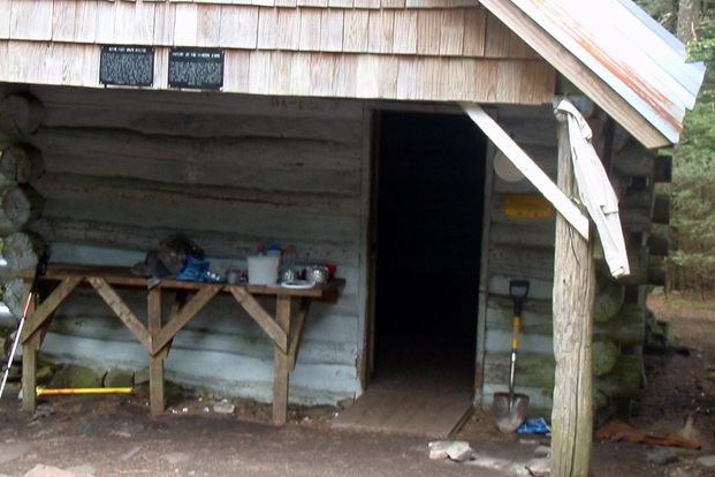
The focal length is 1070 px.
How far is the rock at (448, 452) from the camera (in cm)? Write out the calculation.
Endpoints: (429, 449), (473, 452)
Real size ≈ 34.0 cm
Size in the image = sqrt((473 - 429)^2 + (452 - 449)^2) = 44 px
Distance from the camera = focal length * real size / size in the image = 1070 * 34.0 / 44 = 826.8 cm
